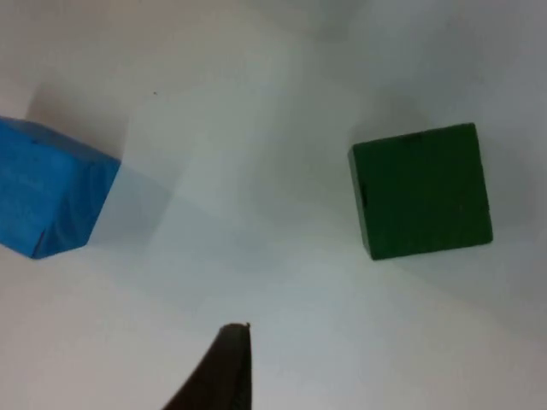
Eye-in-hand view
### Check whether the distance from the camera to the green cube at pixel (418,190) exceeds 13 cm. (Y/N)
Y

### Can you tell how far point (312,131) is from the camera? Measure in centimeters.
about 25.7 cm

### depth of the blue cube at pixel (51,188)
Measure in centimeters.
about 22.1 cm

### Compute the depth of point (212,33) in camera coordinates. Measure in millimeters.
about 259 mm

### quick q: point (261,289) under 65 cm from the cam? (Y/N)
Y

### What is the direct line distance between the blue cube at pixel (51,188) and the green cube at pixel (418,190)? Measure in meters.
about 0.152 m

